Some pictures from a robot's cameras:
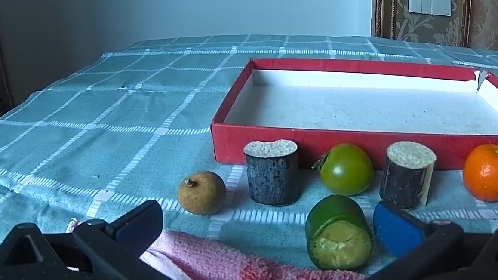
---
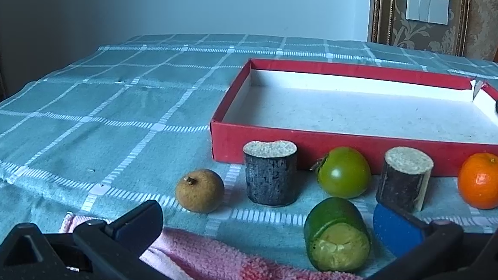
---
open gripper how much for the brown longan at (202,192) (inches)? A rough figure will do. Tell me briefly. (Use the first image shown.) Around 1 in, I'd say.
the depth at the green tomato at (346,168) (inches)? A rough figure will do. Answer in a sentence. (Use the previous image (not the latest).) That's 8 in.
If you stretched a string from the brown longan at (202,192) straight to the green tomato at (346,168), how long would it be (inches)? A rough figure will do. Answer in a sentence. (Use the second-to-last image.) I'd say 4 in.
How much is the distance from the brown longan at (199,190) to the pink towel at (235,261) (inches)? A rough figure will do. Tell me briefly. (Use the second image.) Around 2 in.
